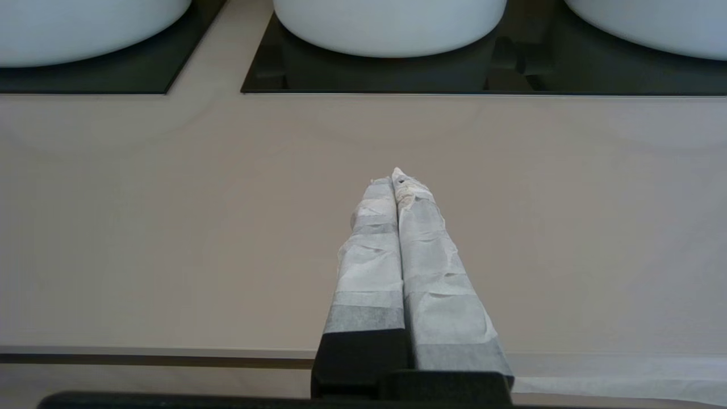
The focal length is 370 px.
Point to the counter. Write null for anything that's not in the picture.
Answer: 170,227
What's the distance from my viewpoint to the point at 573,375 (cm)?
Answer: 20.9
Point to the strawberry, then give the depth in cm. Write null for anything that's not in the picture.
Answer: null
